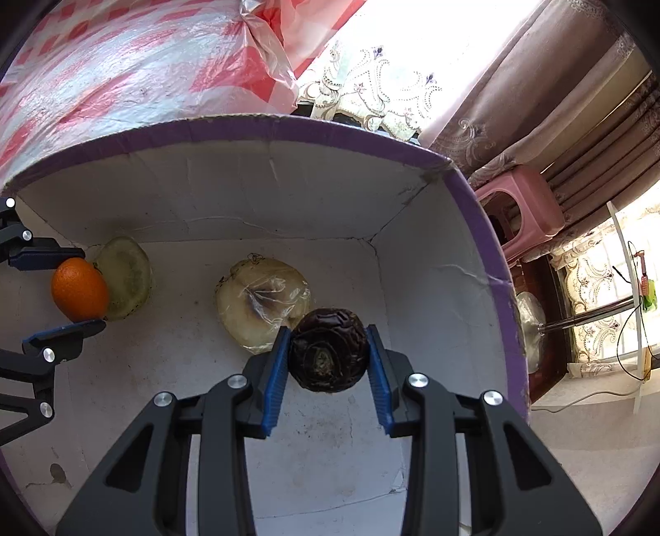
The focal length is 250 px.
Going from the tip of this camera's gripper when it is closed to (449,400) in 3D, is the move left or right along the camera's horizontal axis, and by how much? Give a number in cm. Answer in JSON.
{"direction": "right", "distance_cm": 3.6}

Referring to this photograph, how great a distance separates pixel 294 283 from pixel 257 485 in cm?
16.1

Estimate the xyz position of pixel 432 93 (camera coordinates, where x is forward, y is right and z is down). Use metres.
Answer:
(0.712, 0.383, -0.656)

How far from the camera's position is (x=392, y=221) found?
0.632 ft

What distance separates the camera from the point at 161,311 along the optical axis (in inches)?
6.42

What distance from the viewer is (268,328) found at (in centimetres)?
15.0

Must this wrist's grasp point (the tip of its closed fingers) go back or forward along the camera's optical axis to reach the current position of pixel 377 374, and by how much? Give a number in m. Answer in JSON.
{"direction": "back", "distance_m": 0.044}

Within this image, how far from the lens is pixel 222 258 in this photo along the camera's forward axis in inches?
7.47

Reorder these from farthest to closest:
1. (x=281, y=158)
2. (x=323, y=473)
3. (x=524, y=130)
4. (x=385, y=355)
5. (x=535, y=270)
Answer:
(x=535, y=270), (x=524, y=130), (x=323, y=473), (x=281, y=158), (x=385, y=355)

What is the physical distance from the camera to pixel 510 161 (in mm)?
637

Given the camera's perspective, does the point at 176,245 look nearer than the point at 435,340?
No

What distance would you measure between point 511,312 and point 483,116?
2.755 ft

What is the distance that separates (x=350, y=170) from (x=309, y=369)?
10.7 centimetres

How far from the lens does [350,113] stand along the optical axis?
87.0 centimetres

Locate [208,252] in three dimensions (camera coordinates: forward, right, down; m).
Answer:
(0.188, -0.097, -0.016)

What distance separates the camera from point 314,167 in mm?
134

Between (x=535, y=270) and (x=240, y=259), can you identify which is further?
(x=535, y=270)

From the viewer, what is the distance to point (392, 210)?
18.0cm

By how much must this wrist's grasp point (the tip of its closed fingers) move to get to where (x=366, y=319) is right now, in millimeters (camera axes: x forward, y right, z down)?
(74, 29, 3)

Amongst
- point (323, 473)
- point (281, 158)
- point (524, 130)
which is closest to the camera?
point (281, 158)

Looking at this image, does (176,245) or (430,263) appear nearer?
(430,263)

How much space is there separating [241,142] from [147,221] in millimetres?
102

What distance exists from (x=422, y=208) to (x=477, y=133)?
2.660 feet

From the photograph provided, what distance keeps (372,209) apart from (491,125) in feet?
2.616

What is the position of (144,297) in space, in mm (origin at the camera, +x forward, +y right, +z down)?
(141, -127, 18)

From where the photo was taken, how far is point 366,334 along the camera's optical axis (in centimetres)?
10.7

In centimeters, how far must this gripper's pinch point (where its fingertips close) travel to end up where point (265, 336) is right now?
4.4
